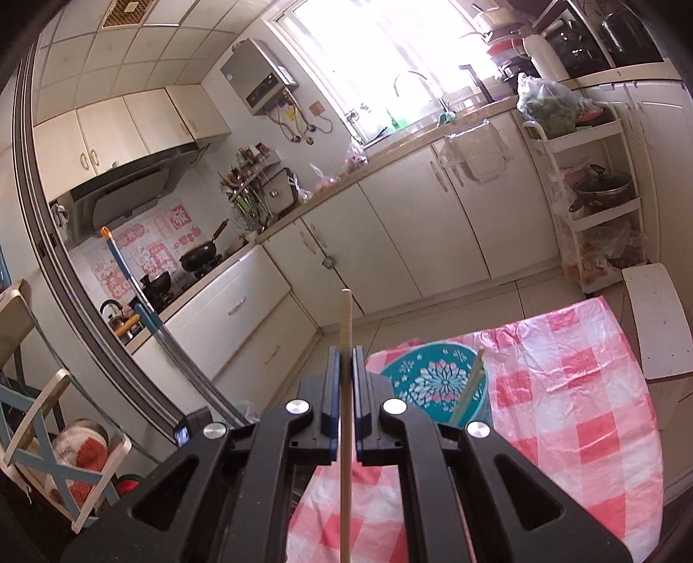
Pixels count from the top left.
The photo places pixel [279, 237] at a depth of 5 ft.
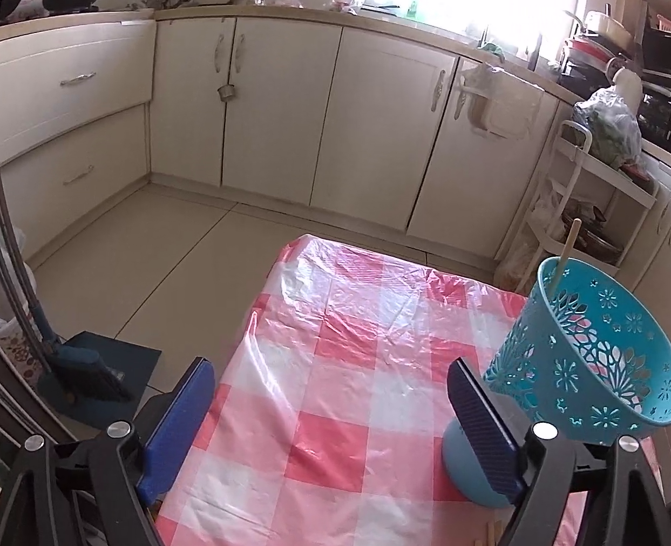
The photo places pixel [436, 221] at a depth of 4 ft.
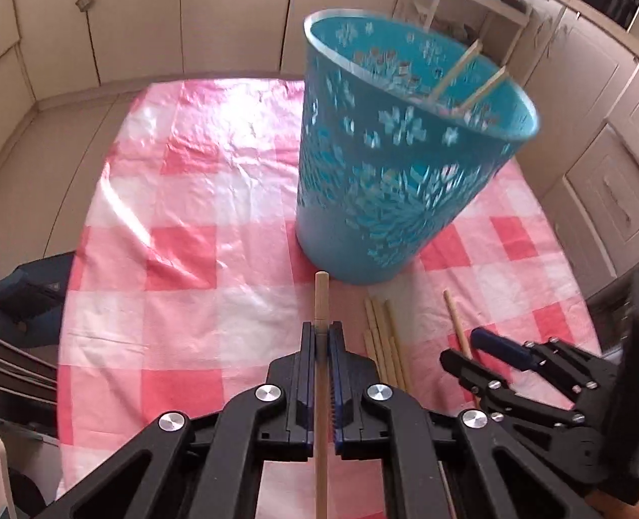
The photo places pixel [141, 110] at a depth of 1 ft.
